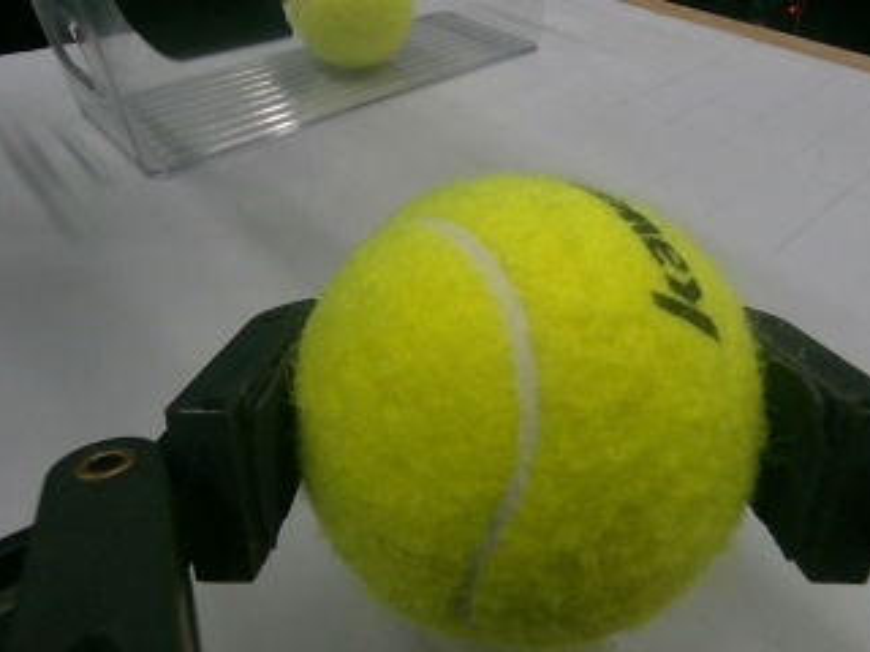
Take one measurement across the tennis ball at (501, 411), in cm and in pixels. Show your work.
Actual span: about 5.0 cm
Opposite edges: (300, 428), (758, 391)
Span in the image = sqrt((758 - 300)^2 + (428 - 391)^2) = 459 px
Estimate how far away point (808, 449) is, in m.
0.071
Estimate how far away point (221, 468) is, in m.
0.066
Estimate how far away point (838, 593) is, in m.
0.129
